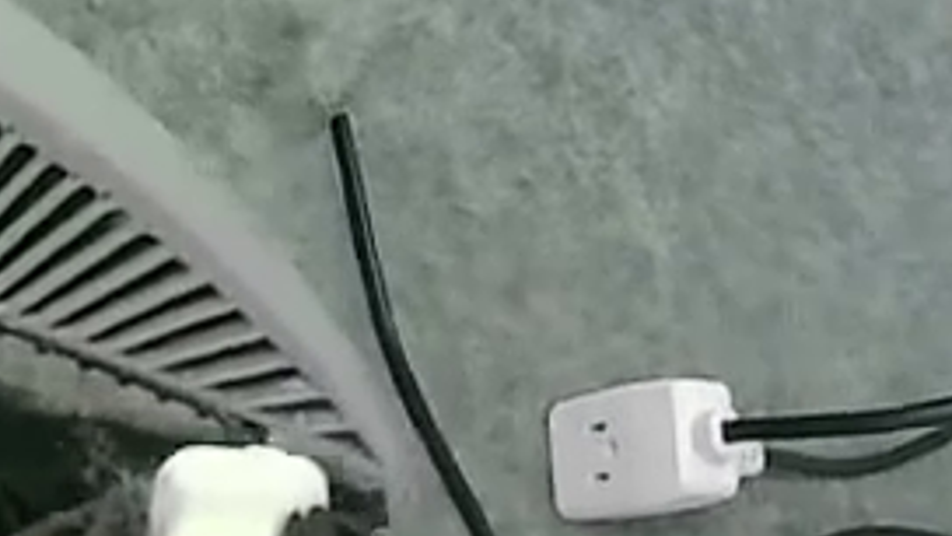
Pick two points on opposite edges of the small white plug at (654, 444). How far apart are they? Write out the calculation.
Actual size ≈ 3.0 cm
Endpoints: (646, 384), (664, 512)
Apparent size = √((664 − 646)² + (512 − 384)²) = 129 px
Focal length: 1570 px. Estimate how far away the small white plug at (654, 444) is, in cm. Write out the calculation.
Depth = focal length × actual size ÷ apparent size = 1570 × 3.0 ÷ 129 = 36.5 cm
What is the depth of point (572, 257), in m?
0.424
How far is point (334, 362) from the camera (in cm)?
16.6
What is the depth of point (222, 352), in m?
0.160
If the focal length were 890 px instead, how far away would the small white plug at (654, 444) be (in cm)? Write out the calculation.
Depth = focal length × actual size ÷ apparent size = 890 × 3.0 ÷ 129 = 20.7 cm
